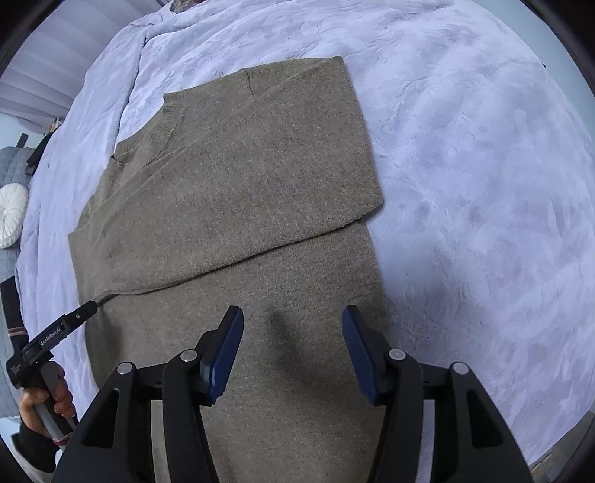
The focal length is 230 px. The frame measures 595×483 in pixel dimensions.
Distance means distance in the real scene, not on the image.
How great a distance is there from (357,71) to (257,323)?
23.3cm

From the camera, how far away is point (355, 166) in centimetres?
15.1

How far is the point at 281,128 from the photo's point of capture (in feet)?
0.556

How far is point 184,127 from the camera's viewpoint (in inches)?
8.06

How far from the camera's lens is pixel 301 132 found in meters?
0.165

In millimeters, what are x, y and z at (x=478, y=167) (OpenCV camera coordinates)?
(138, -65, 123)

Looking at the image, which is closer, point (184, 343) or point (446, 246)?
point (446, 246)

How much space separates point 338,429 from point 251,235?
161 mm

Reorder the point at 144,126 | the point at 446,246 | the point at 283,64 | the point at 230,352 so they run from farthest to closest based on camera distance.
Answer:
the point at 144,126
the point at 283,64
the point at 446,246
the point at 230,352

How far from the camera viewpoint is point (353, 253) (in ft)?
0.482

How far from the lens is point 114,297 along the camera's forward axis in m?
0.214

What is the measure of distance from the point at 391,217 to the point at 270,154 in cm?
10.4

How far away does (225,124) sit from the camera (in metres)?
0.187

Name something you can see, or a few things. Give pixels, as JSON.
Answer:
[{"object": "round white cushion", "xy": [11, 216]}]

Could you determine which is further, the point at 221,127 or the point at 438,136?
the point at 221,127

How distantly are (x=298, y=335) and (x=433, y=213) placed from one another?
125 mm

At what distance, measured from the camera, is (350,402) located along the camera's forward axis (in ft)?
0.438

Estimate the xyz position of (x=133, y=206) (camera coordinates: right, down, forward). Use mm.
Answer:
(-184, -54, 211)
